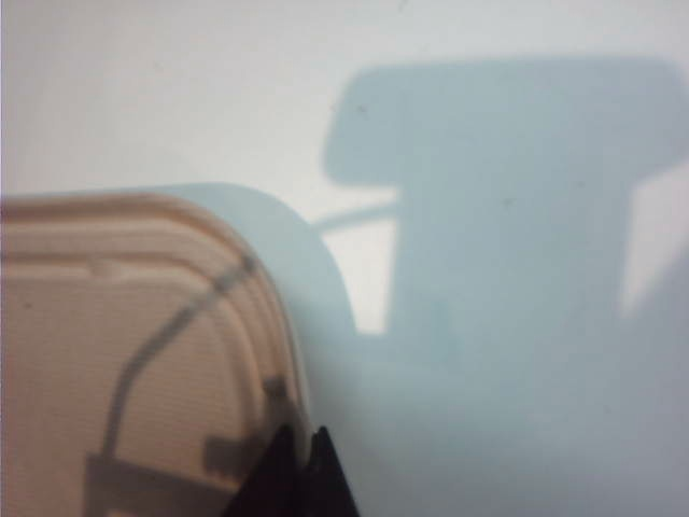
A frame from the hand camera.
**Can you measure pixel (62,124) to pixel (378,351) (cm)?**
about 11.7 cm

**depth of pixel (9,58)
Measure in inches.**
about 6.0 in

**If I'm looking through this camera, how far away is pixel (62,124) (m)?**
about 0.149 m

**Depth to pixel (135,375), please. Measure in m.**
about 0.136 m

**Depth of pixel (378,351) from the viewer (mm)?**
about 131 mm

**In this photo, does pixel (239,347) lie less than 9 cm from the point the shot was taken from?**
no

